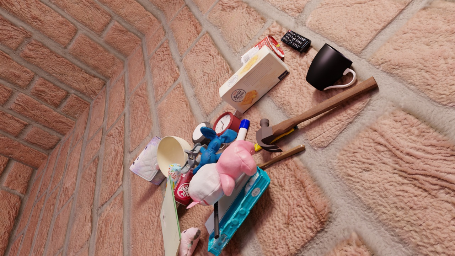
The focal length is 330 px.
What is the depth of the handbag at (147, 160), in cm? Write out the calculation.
Edge pixels: (161, 138), (134, 173)
True span across the view ≈ 16.4 cm
Span in pixels = √((161 - 134)² + (173 - 138)²) = 44 px
Distance from the camera = focal length × true span / span in pixels = 330 × 16.4 / 44 = 123.0 cm
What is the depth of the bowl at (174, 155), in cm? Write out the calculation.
Edge pixels: (167, 135), (167, 176)
True span across the view ≈ 14.2 cm
Span in pixels = 176 - 135 = 41 px
Distance from the camera = focal length × true span / span in pixels = 330 × 14.2 / 41 = 114.3 cm
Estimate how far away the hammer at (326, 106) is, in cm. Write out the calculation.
Edge pixels: (256, 133), (377, 86)
True span across the view ≈ 32.3 cm
Span in pixels = √((377 - 256)² + (133 - 86)²) = 130 px
Distance from the camera = focal length × true span / span in pixels = 330 × 32.3 / 130 = 82.0 cm
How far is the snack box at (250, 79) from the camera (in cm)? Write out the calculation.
Edge pixels: (228, 103), (278, 57)
True span across the view ≈ 21.4 cm
Span in pixels = √((278 - 228)² + (103 - 57)²) = 68 px
Distance from the camera = focal length × true span / span in pixels = 330 × 21.4 / 68 = 103.9 cm
